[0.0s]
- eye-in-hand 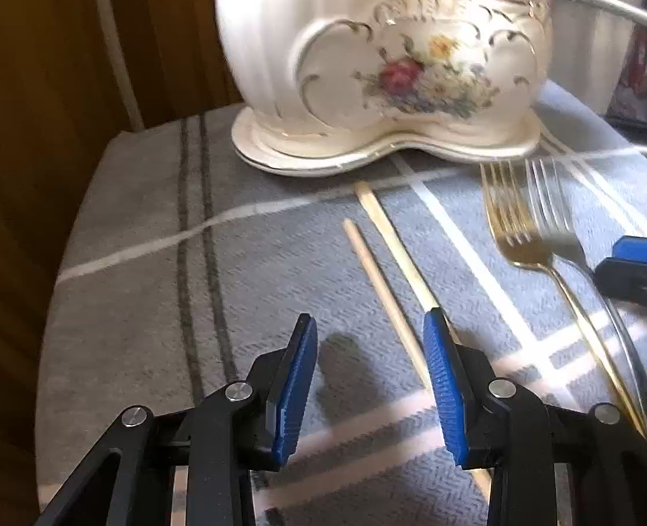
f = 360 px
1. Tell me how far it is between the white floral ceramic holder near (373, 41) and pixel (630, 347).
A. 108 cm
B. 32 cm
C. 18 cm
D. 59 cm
C
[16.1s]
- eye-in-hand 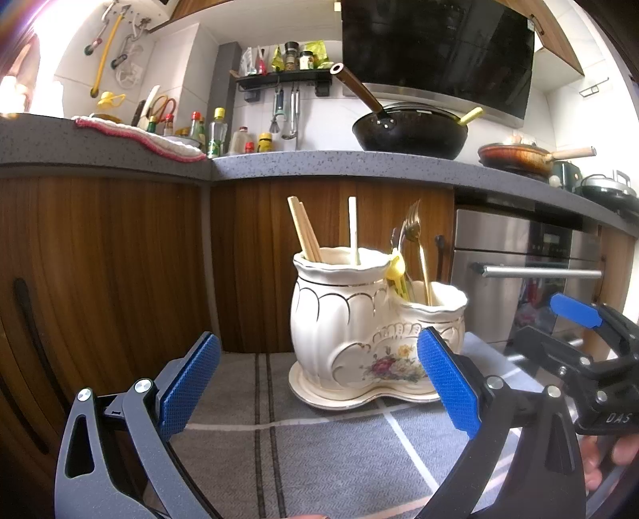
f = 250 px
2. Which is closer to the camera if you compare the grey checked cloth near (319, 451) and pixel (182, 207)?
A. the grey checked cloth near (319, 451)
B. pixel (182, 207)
A
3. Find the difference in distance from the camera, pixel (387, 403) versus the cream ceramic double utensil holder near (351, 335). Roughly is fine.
4 cm
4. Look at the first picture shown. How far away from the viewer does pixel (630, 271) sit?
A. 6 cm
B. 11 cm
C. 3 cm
B
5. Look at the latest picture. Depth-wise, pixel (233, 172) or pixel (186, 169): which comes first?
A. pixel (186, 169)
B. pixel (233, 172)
A
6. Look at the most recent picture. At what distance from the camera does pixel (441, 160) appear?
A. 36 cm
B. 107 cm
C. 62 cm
A
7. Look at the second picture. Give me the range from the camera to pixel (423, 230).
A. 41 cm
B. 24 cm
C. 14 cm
A
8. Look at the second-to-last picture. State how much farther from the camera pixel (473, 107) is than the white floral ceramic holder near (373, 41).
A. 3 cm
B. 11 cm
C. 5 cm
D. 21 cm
A
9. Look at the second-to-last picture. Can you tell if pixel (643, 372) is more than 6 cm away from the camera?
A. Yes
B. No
A
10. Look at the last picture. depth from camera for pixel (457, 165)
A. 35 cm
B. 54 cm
A
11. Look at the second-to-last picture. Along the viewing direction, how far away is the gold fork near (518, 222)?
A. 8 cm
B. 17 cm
B
